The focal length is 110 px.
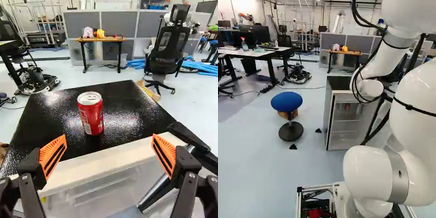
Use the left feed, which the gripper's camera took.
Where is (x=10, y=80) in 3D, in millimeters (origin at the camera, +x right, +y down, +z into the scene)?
(-2180, -626, 2404)

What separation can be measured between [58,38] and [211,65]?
538.0 centimetres

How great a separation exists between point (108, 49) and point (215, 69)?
2658mm

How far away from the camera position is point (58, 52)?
4047mm

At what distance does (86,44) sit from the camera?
2.755 metres

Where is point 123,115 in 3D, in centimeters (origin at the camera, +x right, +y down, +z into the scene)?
(4.8, 2.2, 35.1)

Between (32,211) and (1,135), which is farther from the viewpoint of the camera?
(1,135)

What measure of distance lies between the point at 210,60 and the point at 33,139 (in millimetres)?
4456

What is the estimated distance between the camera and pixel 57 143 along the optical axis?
0.149 meters

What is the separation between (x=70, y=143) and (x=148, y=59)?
185.7 cm

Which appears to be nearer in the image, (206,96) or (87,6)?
(206,96)

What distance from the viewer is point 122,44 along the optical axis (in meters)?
2.715

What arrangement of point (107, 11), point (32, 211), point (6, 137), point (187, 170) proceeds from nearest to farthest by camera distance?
1. point (32, 211)
2. point (187, 170)
3. point (6, 137)
4. point (107, 11)

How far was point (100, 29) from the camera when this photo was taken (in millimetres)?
2547

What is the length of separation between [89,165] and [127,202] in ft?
2.531

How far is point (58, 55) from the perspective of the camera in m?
3.729

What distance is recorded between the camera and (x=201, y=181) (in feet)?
0.324

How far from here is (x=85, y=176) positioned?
0.211 m

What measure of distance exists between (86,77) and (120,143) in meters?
2.420

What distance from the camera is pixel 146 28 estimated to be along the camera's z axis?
2537 mm

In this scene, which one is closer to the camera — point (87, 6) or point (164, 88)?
point (164, 88)

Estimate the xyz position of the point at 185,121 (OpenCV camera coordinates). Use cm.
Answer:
(104.3, 17.6, 145.8)

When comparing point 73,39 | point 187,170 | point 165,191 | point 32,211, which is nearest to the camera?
point 32,211
